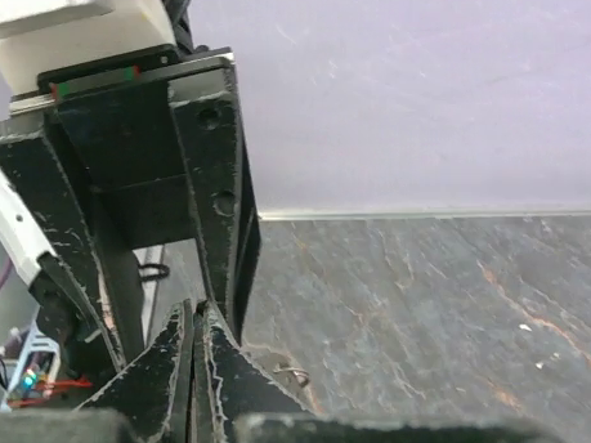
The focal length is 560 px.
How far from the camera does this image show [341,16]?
65.6 centimetres

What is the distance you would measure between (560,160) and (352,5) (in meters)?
0.356

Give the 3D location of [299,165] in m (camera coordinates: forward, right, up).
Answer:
(0.772, 0.002, 0.075)

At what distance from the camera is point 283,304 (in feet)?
1.978

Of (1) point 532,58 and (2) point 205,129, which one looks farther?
(1) point 532,58

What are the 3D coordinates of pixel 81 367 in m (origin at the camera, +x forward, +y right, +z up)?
(0.484, -0.197, -0.135)

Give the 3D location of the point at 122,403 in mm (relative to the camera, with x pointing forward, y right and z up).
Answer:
(77, -25, -27)

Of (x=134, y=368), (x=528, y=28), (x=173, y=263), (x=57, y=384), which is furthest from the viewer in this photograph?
(x=528, y=28)

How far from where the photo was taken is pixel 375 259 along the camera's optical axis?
0.669 m

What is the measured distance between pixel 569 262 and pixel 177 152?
23.48 inches

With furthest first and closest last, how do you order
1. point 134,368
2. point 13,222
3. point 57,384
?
1. point 57,384
2. point 13,222
3. point 134,368

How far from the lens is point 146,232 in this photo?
9.36 inches

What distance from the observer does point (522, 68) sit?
0.715 meters

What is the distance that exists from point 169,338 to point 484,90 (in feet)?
2.266

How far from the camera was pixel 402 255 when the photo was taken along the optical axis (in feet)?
2.222

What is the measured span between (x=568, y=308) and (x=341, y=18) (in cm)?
39.4

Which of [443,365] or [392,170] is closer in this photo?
[443,365]

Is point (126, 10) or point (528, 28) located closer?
point (126, 10)

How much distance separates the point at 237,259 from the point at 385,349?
38.6 cm

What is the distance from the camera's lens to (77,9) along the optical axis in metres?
0.134

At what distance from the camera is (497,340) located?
58.1 cm

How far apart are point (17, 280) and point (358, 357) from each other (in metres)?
0.391

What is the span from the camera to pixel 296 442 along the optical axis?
0.107 feet
